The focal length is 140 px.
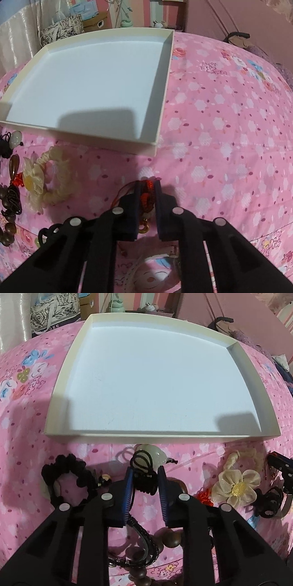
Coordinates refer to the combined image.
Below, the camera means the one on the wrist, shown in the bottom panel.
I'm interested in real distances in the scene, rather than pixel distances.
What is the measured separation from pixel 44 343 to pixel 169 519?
303 millimetres

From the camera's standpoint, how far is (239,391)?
200 mm

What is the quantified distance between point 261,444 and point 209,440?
12.7cm

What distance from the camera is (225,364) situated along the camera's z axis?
21.6 cm

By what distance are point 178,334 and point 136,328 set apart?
86 mm

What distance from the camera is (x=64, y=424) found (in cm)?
13.7

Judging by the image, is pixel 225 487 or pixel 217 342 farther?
pixel 217 342

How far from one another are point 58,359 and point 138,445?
7.26 inches

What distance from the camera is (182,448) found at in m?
0.153

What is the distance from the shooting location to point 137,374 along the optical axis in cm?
17.1

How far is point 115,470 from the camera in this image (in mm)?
135

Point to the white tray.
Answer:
(163,435)

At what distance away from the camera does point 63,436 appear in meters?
0.109

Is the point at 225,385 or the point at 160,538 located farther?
the point at 225,385

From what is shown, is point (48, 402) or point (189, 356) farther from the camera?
point (189, 356)

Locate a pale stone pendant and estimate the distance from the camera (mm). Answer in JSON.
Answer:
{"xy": [150, 456], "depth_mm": 138}

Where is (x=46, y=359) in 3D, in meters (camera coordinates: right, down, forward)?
(-0.162, -0.129, 0.155)

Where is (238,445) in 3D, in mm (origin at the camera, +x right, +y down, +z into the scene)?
(130, 9, 167)

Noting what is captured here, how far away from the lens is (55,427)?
0.119 m
